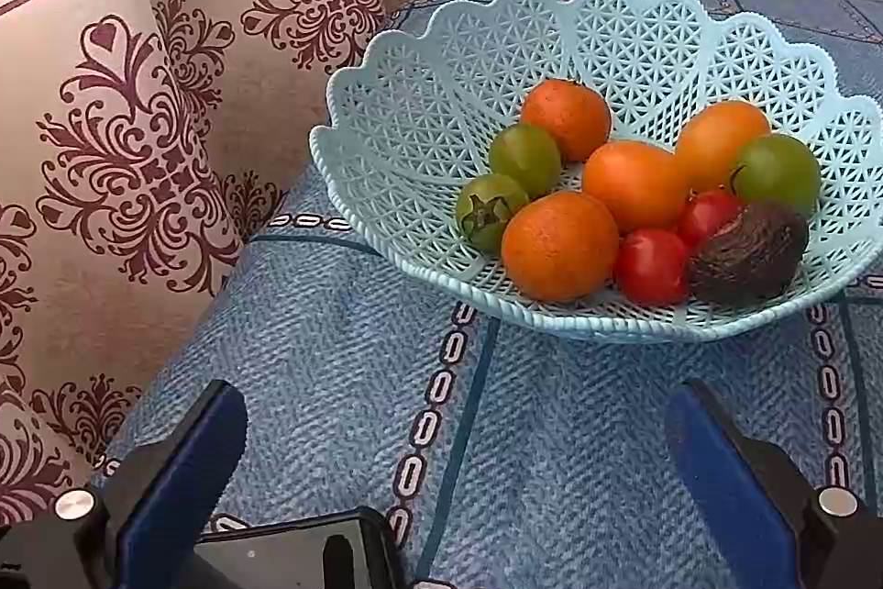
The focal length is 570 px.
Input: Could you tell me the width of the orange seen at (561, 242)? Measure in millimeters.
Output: Best guess: 38 millimeters.
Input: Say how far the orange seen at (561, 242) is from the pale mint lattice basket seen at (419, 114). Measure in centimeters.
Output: Straight line: 10.9 centimeters.
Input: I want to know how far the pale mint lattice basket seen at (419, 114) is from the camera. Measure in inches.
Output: 9.9 inches from the camera.
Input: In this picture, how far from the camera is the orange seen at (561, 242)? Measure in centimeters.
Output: I'd estimate 17.1 centimeters.
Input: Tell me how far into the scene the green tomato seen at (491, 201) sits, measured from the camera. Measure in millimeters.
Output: Close to 197 millimeters.
